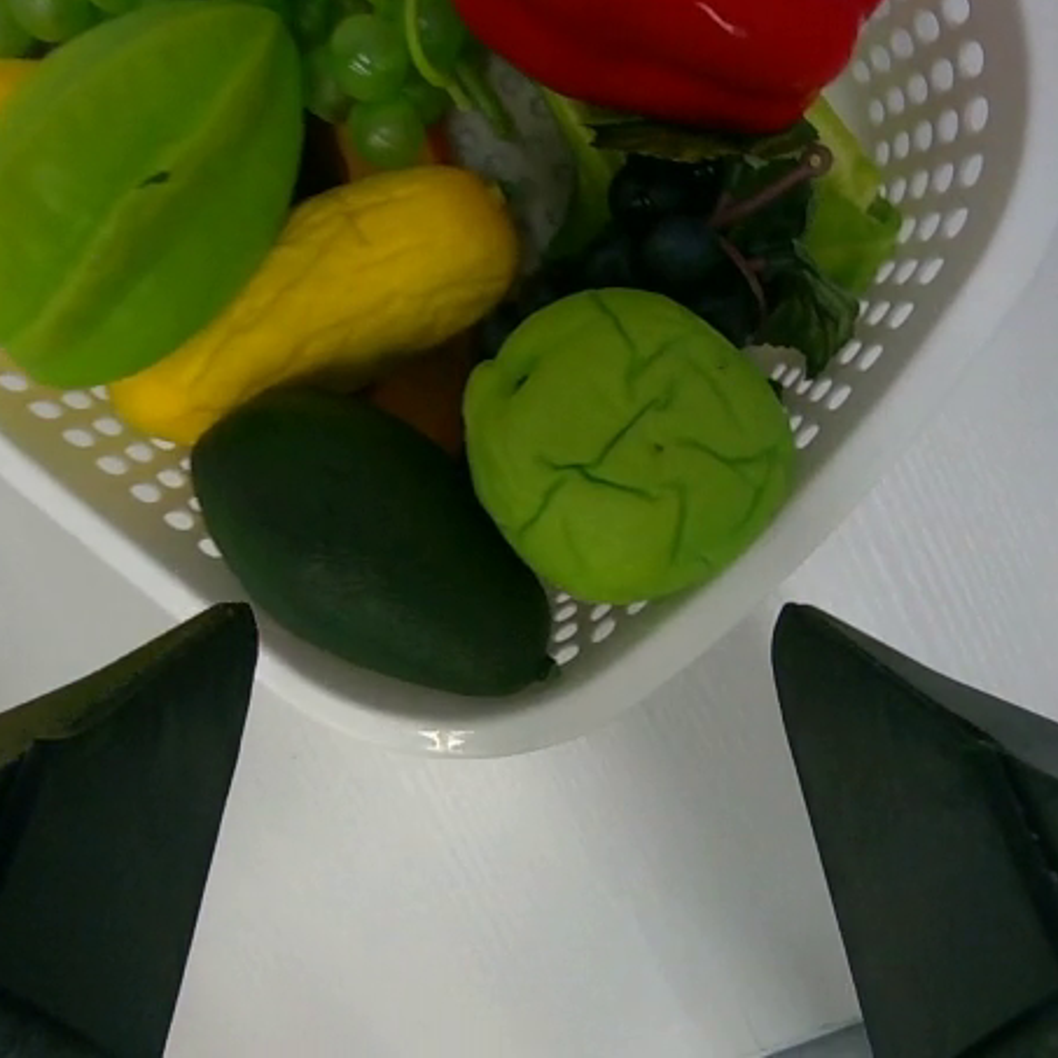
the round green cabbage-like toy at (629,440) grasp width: 2.7 inches
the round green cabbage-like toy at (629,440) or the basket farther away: the basket
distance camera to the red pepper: 7.2 inches
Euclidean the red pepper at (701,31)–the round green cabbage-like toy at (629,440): 3.3 inches
